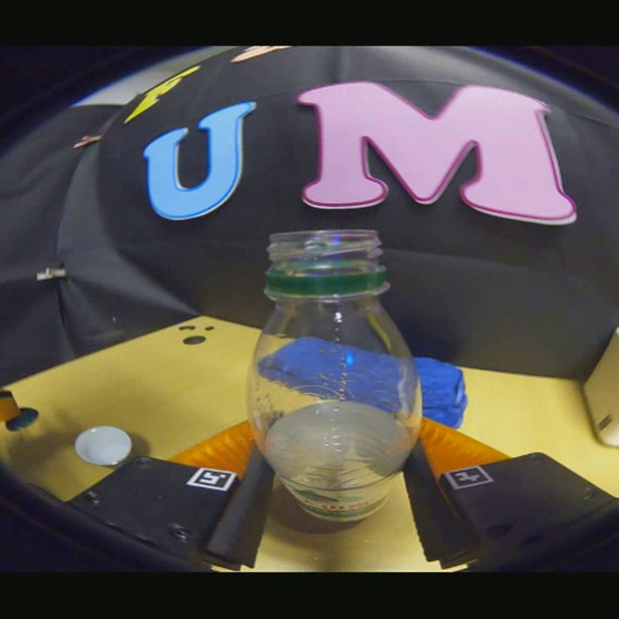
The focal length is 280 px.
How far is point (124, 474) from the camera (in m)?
0.07
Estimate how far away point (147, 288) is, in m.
0.70
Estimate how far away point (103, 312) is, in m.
0.70
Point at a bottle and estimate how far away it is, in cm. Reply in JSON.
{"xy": [333, 379], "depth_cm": 8.7}
